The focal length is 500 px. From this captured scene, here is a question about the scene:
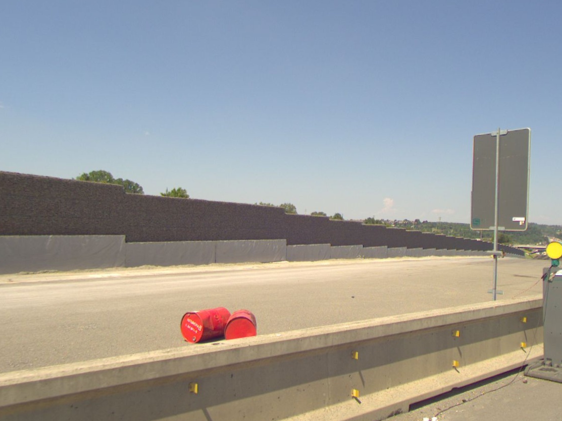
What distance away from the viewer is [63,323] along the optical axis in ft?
35.7

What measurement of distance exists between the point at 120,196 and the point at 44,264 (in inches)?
254

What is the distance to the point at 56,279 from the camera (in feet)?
71.5

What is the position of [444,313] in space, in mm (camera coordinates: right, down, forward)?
(4687, 2835, 14150)

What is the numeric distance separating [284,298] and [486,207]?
25.2 ft

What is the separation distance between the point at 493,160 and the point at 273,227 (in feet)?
120

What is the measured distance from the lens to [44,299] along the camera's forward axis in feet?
48.8

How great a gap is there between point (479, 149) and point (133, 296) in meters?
11.2

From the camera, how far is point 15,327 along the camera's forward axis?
1032 cm

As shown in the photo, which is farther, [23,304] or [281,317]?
[23,304]

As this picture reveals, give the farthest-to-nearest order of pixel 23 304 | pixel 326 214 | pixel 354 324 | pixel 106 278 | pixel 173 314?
pixel 326 214 → pixel 106 278 → pixel 23 304 → pixel 173 314 → pixel 354 324

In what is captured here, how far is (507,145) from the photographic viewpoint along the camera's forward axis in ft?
34.3

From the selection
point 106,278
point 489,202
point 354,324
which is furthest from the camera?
point 106,278

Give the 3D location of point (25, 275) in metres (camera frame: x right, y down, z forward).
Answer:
(-11.43, 2.79, 22.45)

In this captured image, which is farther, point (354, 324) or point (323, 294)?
point (323, 294)

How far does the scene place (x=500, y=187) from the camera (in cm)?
1051

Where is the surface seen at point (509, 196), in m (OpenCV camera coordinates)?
(4.77, -0.26, 10.40)

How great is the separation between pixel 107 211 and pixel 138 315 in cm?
1962

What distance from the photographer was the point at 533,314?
6112 millimetres

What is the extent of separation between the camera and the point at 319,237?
55.1 metres

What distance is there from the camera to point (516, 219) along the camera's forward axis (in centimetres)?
1023

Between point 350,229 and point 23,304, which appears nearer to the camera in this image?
point 23,304

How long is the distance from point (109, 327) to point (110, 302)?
13.8 ft
